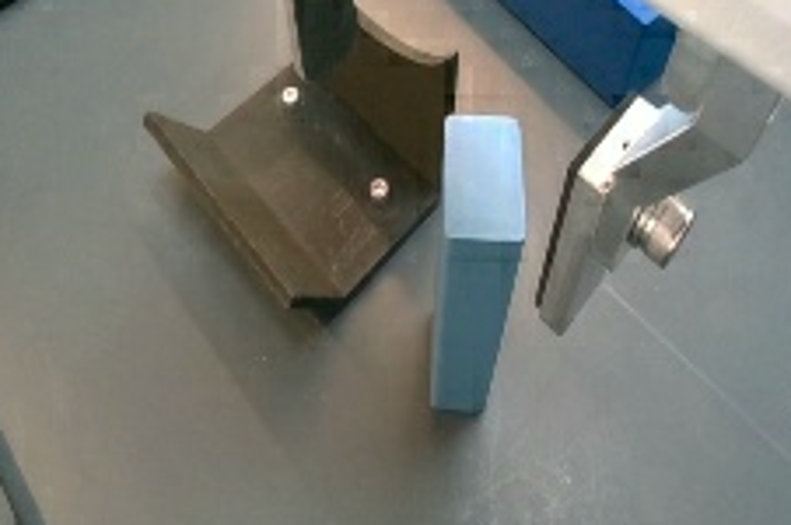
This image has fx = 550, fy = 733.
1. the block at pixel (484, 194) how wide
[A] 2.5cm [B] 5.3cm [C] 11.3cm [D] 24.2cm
[A] 2.5cm
